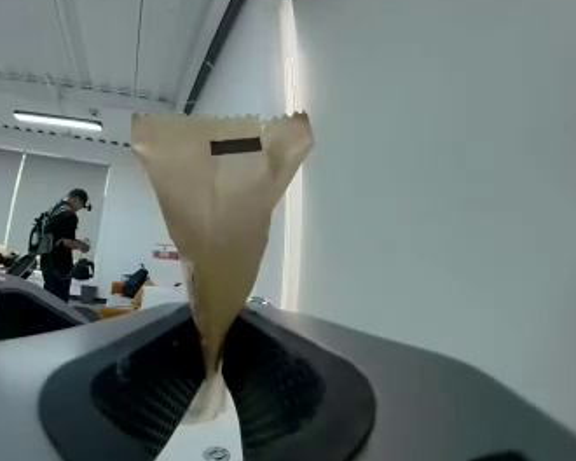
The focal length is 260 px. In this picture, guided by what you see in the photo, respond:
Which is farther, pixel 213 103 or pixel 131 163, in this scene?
pixel 131 163

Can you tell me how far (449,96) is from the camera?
0.541 m

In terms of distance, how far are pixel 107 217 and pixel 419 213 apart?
468.9cm

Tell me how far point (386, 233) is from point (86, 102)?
326.3 centimetres

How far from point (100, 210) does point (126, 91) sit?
8.002 ft

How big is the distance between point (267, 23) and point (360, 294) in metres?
1.241

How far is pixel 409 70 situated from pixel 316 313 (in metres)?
0.776

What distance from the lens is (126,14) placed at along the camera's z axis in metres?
1.312

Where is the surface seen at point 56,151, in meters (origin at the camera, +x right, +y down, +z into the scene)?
(-3.918, -1.215, 3.237)

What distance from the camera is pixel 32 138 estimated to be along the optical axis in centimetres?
294.9

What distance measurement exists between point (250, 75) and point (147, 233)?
390.7 cm

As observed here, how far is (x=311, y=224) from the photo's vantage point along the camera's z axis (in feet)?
3.185

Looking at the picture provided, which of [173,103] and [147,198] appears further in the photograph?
[147,198]

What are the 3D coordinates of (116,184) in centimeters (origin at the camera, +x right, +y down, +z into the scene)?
(-298.1, -72.0, 390.7)

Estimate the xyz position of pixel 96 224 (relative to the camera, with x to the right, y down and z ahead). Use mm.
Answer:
(-3259, 27, 3812)

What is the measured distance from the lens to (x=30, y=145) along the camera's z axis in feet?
9.667

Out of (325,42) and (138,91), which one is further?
(138,91)

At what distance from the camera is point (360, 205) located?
78.6cm

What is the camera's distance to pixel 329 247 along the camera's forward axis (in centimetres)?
89.2

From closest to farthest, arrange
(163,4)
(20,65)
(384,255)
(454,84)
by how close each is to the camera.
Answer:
1. (454,84)
2. (384,255)
3. (163,4)
4. (20,65)

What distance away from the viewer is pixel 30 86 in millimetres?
1785

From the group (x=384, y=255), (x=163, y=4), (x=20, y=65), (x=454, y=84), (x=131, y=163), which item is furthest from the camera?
(x=131, y=163)

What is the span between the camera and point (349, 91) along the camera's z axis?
0.815 metres
